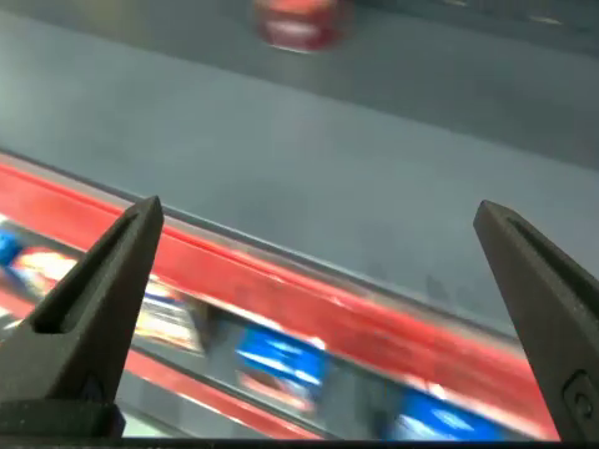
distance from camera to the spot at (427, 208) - 27.5 cm.
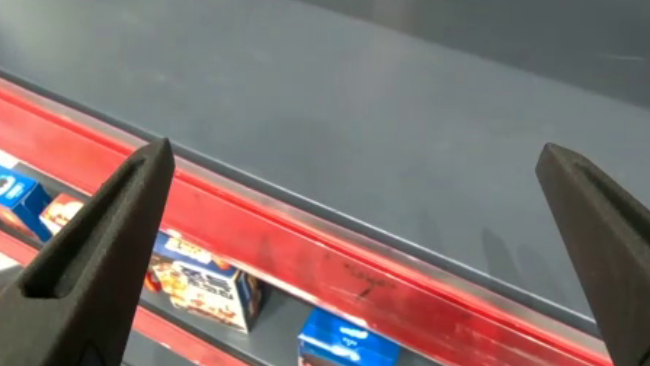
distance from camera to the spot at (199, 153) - 26.5 cm.
